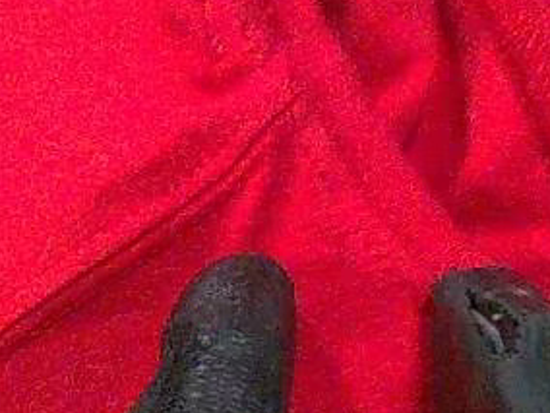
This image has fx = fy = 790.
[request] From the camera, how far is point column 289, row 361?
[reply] Estimated at 7.8 cm.
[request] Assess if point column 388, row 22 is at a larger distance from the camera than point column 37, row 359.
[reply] yep
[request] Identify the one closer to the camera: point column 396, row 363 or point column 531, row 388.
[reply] Looks like point column 531, row 388.
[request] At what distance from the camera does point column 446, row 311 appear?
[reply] Roughly 8.8 cm from the viewpoint.
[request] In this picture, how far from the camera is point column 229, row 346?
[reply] 7.4 cm or so.
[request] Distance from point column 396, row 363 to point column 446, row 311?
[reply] That's roughly 1.8 cm.
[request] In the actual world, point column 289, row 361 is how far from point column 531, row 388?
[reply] roughly 2.3 cm
